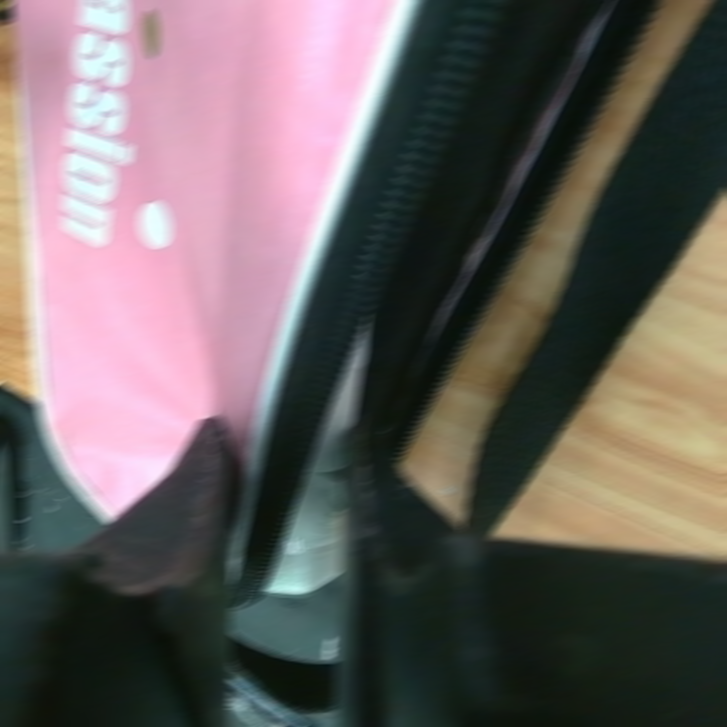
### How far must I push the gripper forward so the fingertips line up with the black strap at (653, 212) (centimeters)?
The black strap at (653, 212): 1.6 cm.

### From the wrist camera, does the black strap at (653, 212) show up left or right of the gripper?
From what I can see, right.

